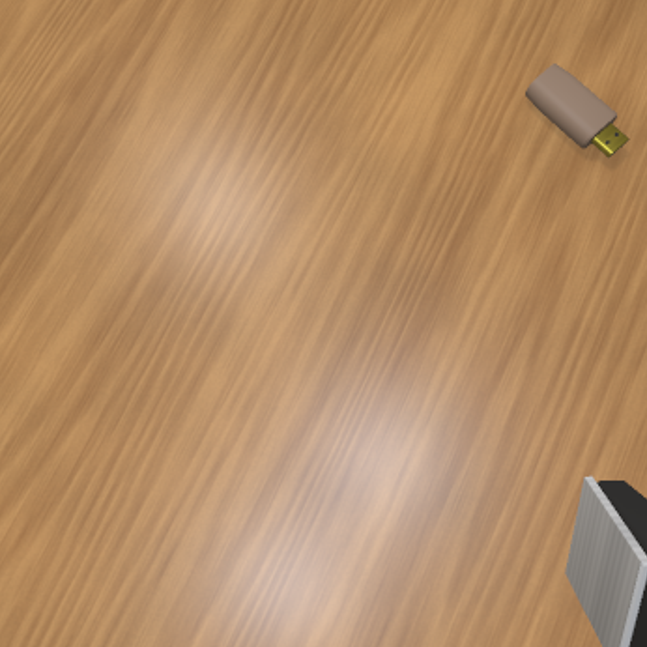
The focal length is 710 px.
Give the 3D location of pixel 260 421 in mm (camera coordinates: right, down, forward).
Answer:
(-17, 26, 186)

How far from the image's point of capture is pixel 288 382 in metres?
0.189

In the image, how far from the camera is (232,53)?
0.721 feet

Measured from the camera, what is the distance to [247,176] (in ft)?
0.680

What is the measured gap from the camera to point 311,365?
19.0cm

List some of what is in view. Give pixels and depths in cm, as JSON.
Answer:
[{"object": "plug", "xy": [576, 111], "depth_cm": 20.3}]

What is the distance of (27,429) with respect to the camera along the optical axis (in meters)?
0.186

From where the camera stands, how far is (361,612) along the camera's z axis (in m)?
0.171

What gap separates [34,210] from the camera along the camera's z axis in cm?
20.5

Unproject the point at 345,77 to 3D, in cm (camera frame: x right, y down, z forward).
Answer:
(0.6, -7.4, 21.6)

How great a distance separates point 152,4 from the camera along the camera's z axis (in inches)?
8.87
